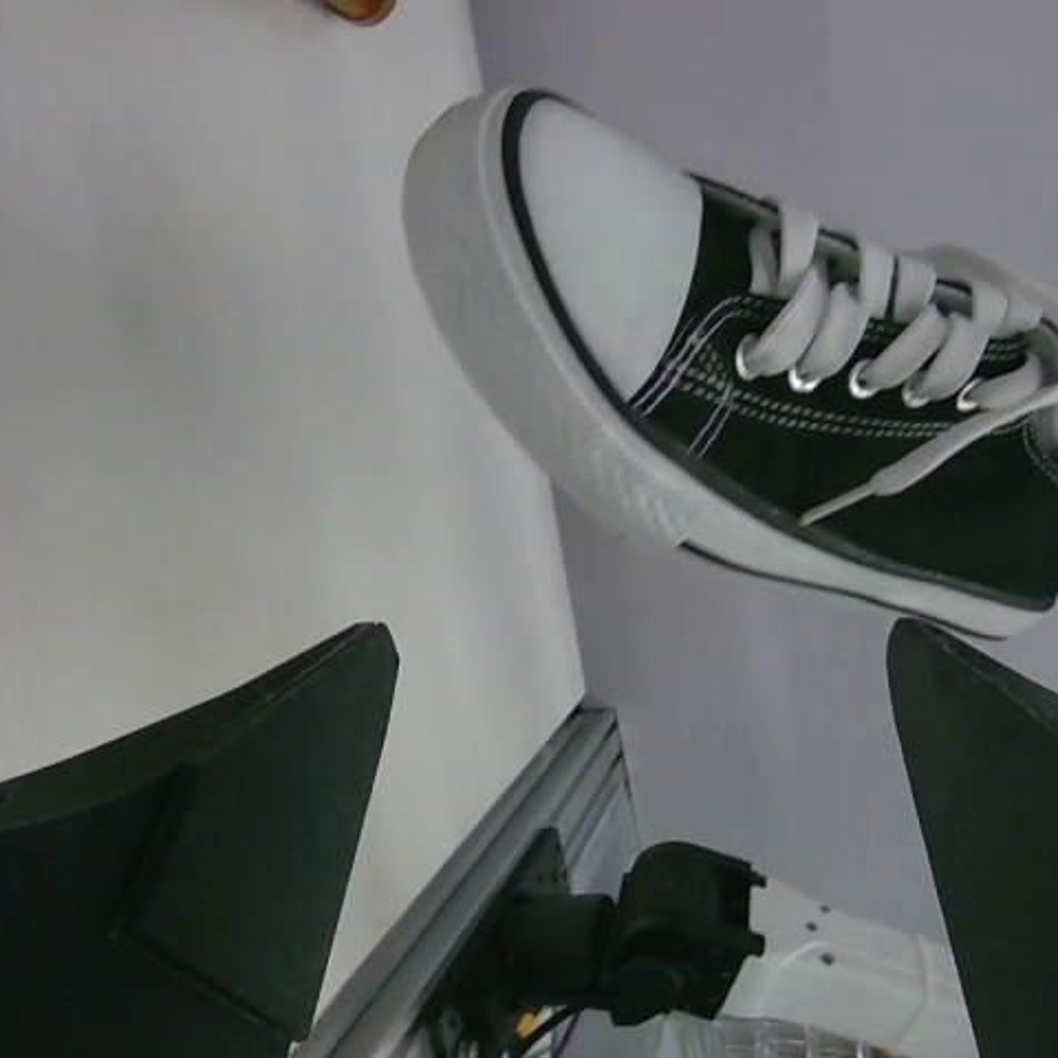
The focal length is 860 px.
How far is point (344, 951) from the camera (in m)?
0.384
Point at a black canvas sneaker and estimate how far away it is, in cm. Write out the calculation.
Pixel: (783, 397)
Edges: (698, 552), (819, 227)
Apparent size = sqrt((819 - 698)**2 + (552 - 227)**2) = 347 px
Actual size ~ 8.1 cm
Distance from the camera = focal length * actual size / apparent size = 860 * 8.1 / 347 = 20.1 cm
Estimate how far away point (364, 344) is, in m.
0.464
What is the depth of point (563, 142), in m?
0.175
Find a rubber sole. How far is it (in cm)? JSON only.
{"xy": [494, 314], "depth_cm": 17.3}
